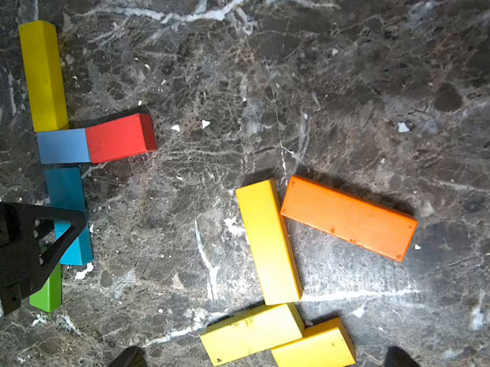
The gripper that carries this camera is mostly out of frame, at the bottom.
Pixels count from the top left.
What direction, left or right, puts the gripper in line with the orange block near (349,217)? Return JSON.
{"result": "right"}

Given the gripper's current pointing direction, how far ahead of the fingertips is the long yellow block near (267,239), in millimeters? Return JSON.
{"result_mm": 119}

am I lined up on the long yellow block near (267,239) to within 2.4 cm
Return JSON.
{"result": false}

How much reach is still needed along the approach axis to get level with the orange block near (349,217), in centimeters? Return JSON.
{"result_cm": 10.9}

